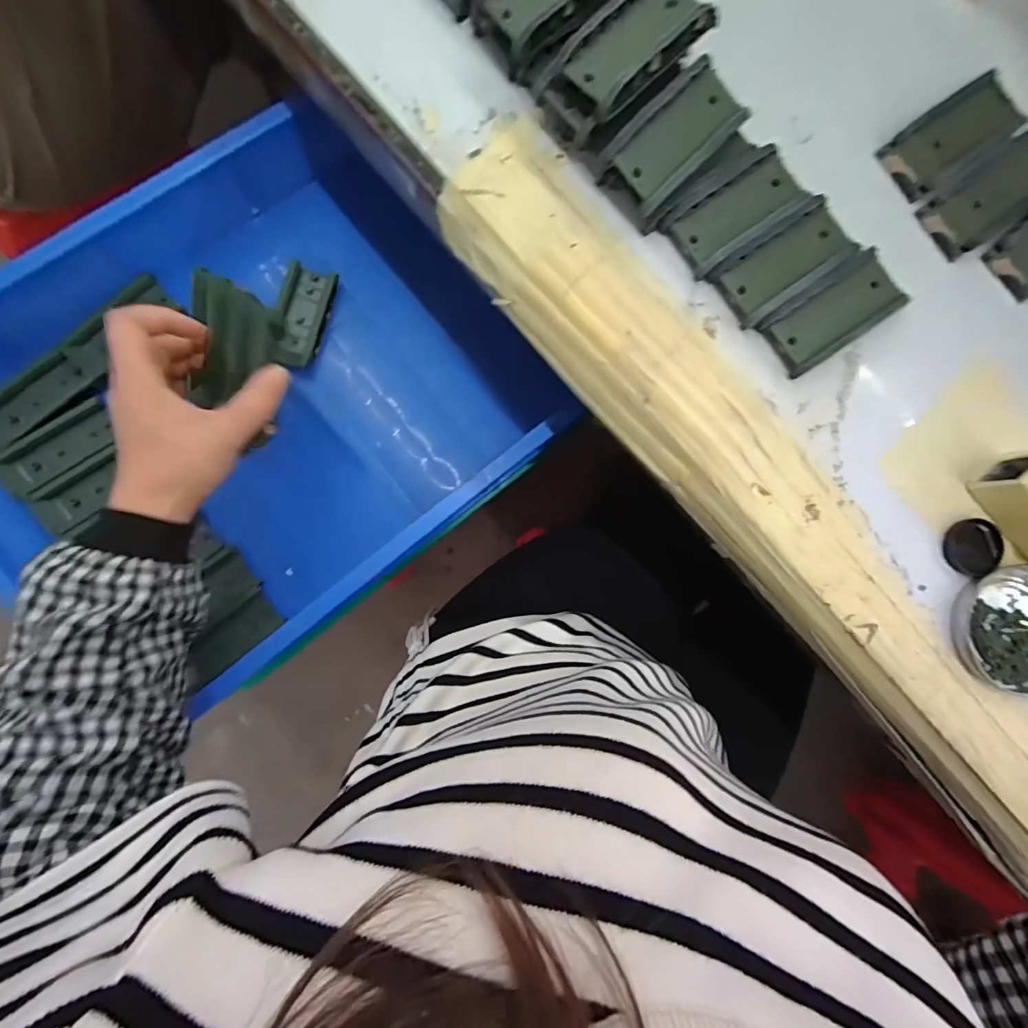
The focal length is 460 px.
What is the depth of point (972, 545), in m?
0.293
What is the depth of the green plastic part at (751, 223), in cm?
29.0
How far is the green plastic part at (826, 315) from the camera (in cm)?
29.2
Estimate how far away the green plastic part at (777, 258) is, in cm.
29.2
